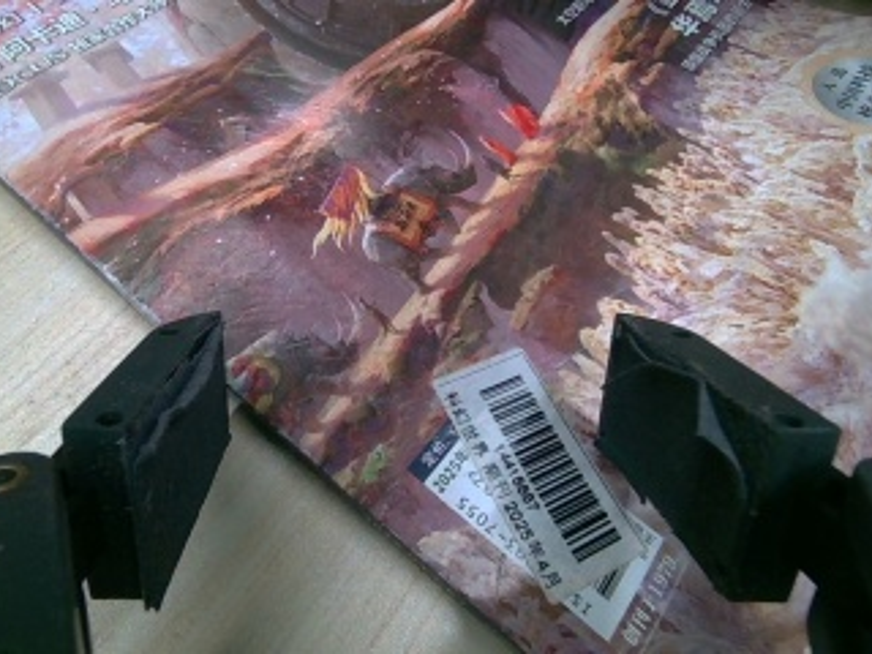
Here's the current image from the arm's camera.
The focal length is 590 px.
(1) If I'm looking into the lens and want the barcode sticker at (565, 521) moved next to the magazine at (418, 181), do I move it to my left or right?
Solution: right
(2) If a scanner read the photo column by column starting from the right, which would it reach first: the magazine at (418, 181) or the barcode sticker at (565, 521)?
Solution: the barcode sticker
